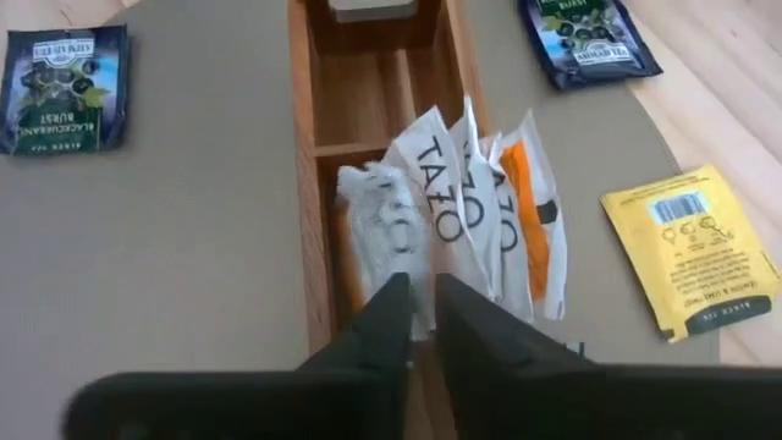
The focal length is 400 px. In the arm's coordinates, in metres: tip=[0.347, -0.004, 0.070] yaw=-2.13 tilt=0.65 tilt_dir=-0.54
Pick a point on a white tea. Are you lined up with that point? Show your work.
White tea: at (458, 208)
Spot straight below the gripper: (413, 310)
Error right in the image ~ 0.011 m
Error up in the image ~ 0.024 m
Image right, in the arm's axes = (cos(yaw), sin(yaw)) = (cos(-2.13), sin(-2.13)) = (-0.531, -0.848)
Image up, in the arm's axes = (-sin(yaw), cos(yaw)) = (0.848, -0.531)
Move = error right * image right + error up * image up = 0.011 * (-0.531, -0.848) + 0.024 * (0.848, -0.531) = (0.015, -0.022) m
Goal = tip + move = (0.347, -0.004) + (0.015, -0.022) = (0.362, -0.026) m
Distance to move = sqrt(0.015**2 + (-0.022)**2) = 0.027 m
Lined up (within 0.02 m)? 0.027 >= 0.02, so no
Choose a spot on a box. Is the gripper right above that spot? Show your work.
Box: at (308, 183)
Spot straight below the gripper: (413, 310)
Error right in the image ~ -0.041 m
Error up in the image ~ 0.044 m
Image right, in the arm's axes = (cos(yaw), sin(yaw)) = (cos(-2.13), sin(-2.13)) = (-0.531, -0.848)
Image up, in the arm's axes = (-sin(yaw), cos(yaw)) = (0.848, -0.531)
Move = error right * image right + error up * image up = -0.041 * (-0.531, -0.848) + 0.044 * (0.848, -0.531) = (0.059, 0.011) m
Goal = tip + move = (0.347, -0.004) + (0.059, 0.011) = (0.406, 0.007) m
Distance to move = sqrt(0.059**2 + 0.011**2) = 0.060 m
Lined up (within 0.02 m)? 0.060 >= 0.02, so no
